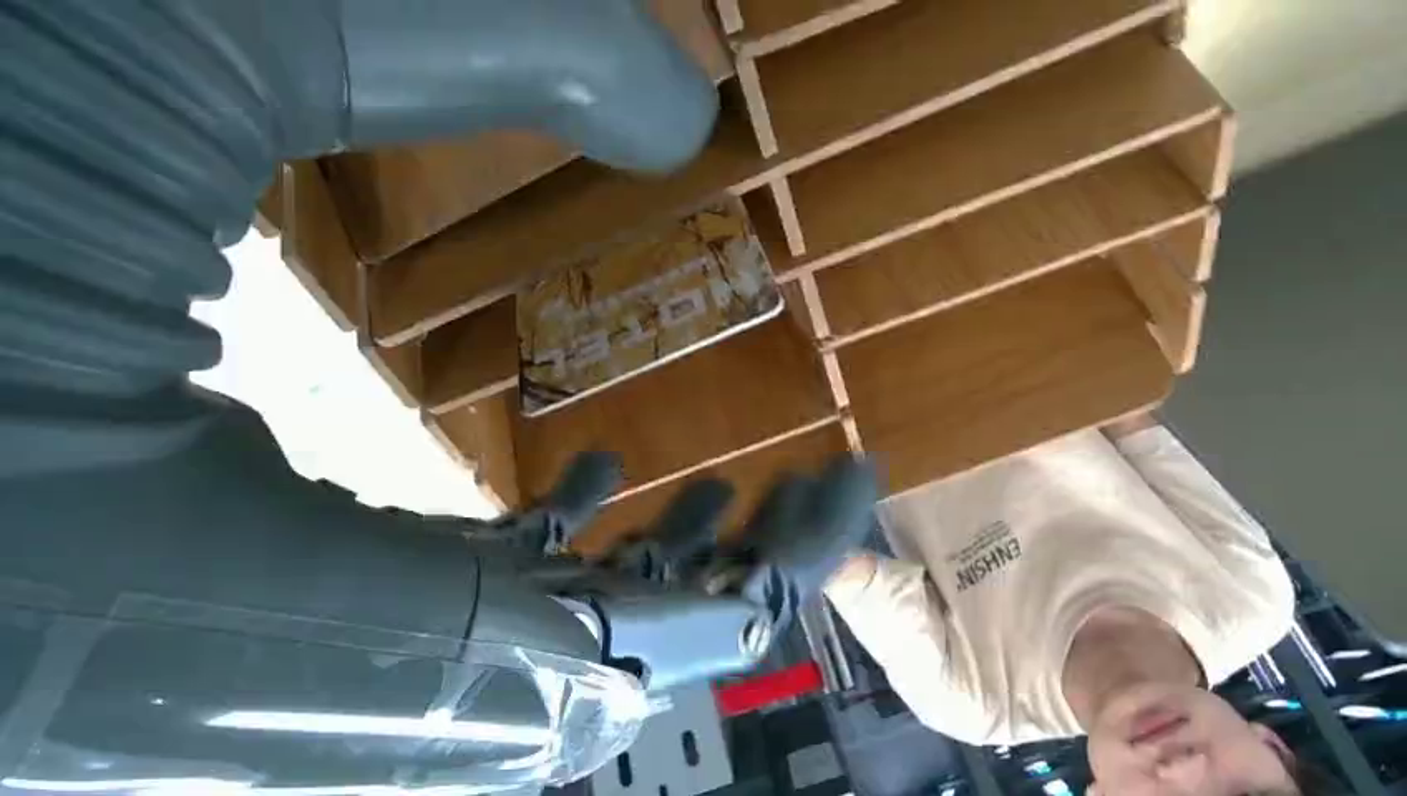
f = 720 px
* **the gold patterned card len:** 5.4 cm.
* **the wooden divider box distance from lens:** 16.4 cm.
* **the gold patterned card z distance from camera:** 14.2 cm.
